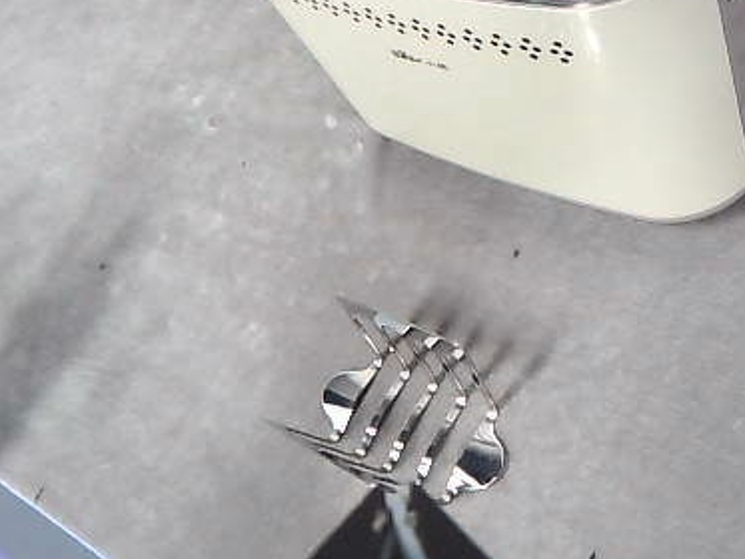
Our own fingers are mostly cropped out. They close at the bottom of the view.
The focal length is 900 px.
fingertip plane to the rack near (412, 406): 12.5 in
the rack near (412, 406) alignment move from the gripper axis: right 0.3 in, down 5.2 in
